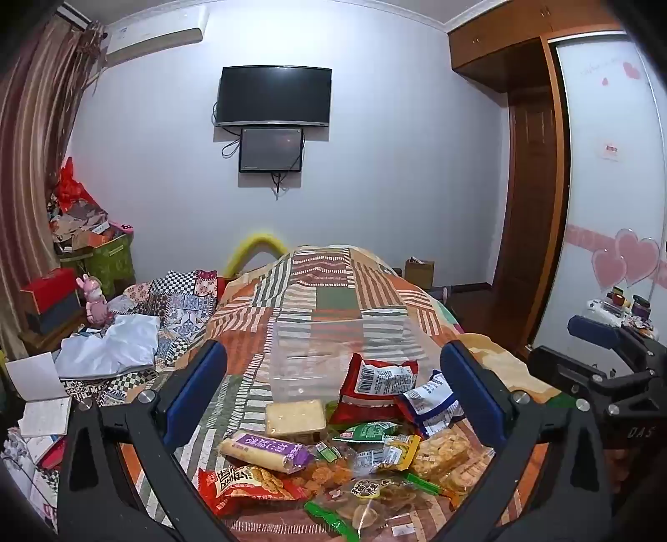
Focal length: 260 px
Between the blue-and-white packet at (432, 400) and the patchwork bed cover at (334, 292), the one closer to the camera is the blue-and-white packet.
Between the point at (223, 189) and the pale square cake at (296, 417), the one closer to the camera is the pale square cake at (296, 417).
Between the point at (425, 174) and the red packet at (377, 388), the one closer to the camera is the red packet at (377, 388).
Between the purple-labelled bar at (267, 452) and the point at (450, 136), the one closer to the camera is the purple-labelled bar at (267, 452).
Between the point at (199, 237) and the point at (404, 331), the one closer to the camera is the point at (404, 331).
Between the point at (219, 332) and the point at (453, 222), the one closer to the camera is the point at (219, 332).
The direct distance between the point at (453, 222) and the patchwork bed cover at (334, 292) works out to 66.9 inches.
The distance separating the blue-and-white packet at (432, 400) and the red packet at (377, 388) is roughly 2.9 inches.
